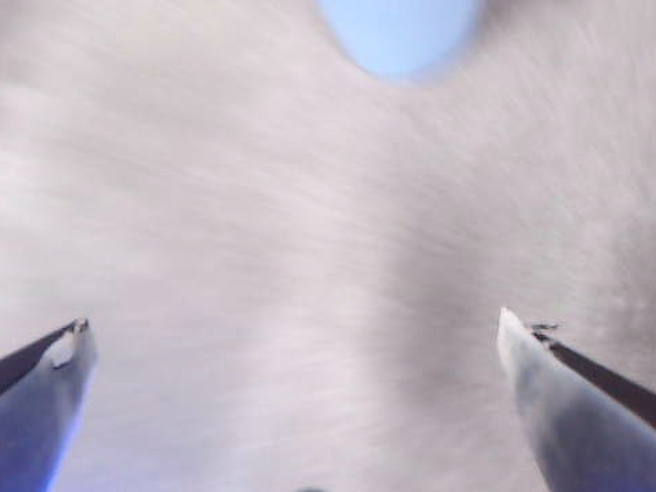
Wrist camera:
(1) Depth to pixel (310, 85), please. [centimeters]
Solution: 28.1 centimeters
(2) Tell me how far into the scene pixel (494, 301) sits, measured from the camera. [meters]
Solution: 0.237 meters
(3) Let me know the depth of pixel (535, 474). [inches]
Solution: 3.6 inches
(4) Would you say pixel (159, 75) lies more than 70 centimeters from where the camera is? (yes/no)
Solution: no
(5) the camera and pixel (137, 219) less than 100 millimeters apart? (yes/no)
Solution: no
